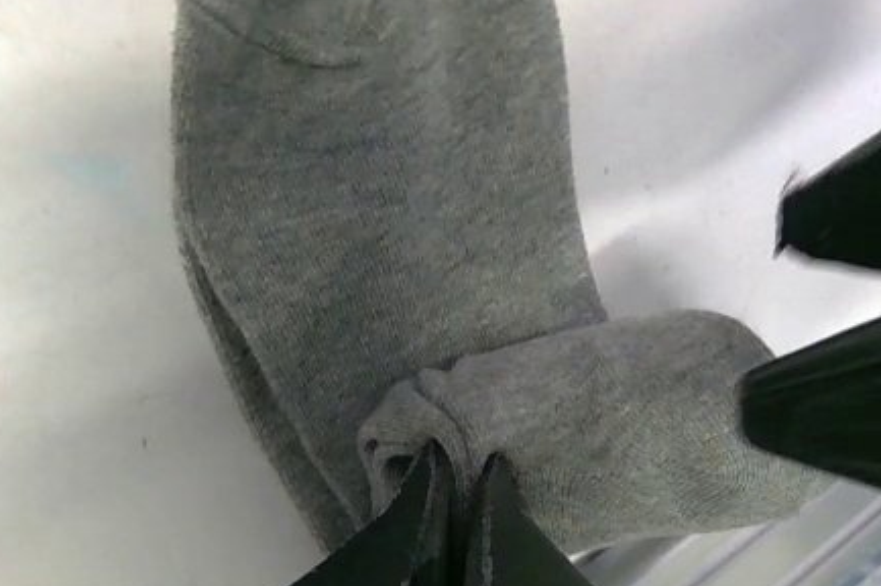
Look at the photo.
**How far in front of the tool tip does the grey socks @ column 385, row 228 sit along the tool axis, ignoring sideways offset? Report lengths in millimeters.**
41 mm.

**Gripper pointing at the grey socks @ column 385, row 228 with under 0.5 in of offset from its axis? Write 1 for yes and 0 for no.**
0

